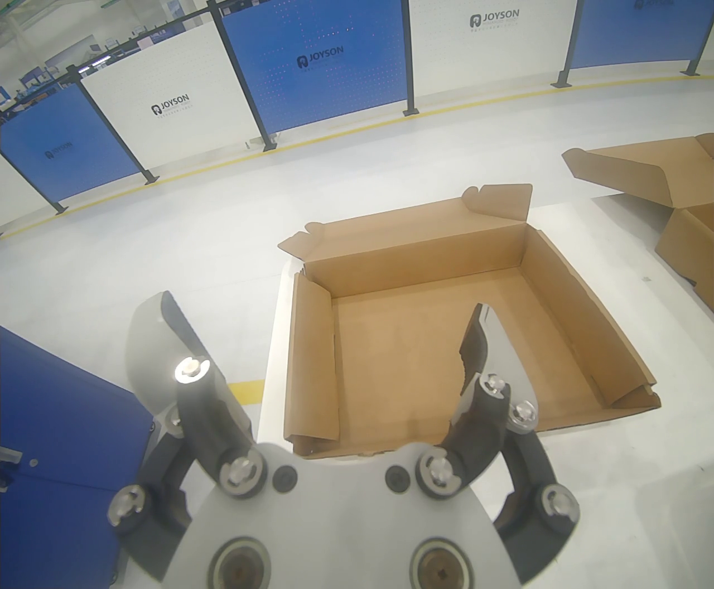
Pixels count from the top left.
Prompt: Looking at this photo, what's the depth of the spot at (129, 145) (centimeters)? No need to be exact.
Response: 251 centimeters.

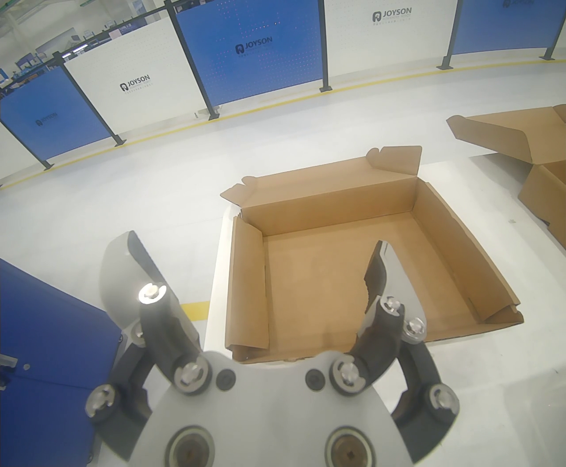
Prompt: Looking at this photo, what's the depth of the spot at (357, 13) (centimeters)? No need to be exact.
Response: 193 centimeters.

